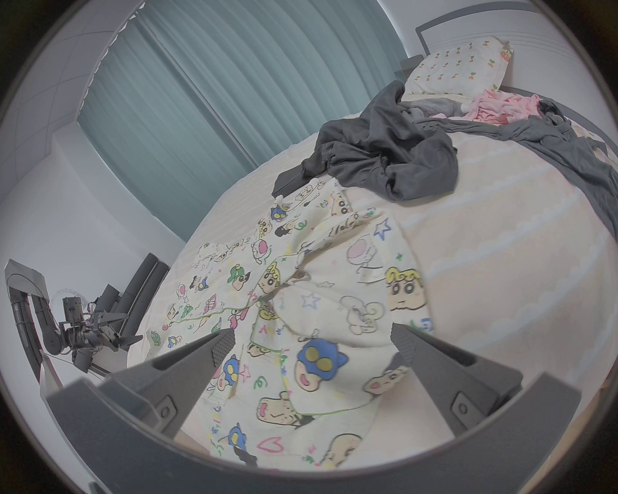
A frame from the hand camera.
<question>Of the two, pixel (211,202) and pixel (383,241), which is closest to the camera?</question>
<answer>pixel (383,241)</answer>
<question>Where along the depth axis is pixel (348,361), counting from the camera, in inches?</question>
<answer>4.0</answer>
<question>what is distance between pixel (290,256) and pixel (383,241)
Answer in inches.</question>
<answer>5.1</answer>
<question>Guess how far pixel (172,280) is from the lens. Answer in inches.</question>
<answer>23.6</answer>
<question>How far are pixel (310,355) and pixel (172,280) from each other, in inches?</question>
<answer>30.4</answer>
